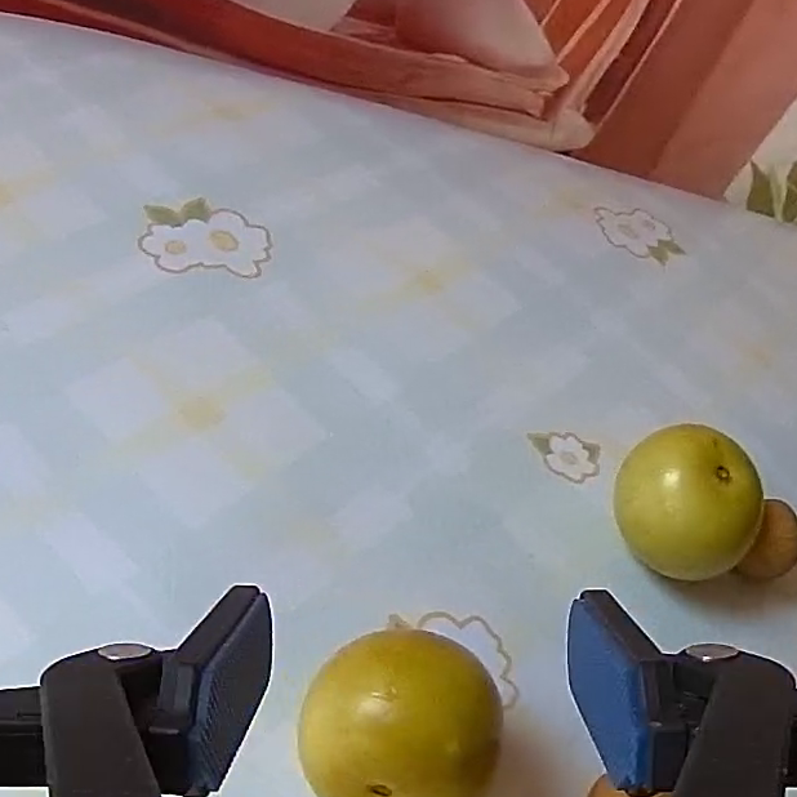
Q1. Sweeping your eyes across the image from left to right, which do you reach first, the yellow-green fruit near (397, 729) or the small brown fruit near (775, 541)?
A1. the yellow-green fruit

Q2. From the camera's view, which of the two is not the rightmost: the green fruit near (688, 502) or the yellow-green fruit near (397, 729)?
A2. the yellow-green fruit

Q3. A horizontal line sweeps up the photo from the bottom edge. Which of the small brown fruit near (775, 541) or the yellow-green fruit near (397, 729) does it touch first?
A3. the yellow-green fruit

Q4. Which half of the photo could be discarded by mistake without losing the green fruit near (688, 502), right or left?
A4. left

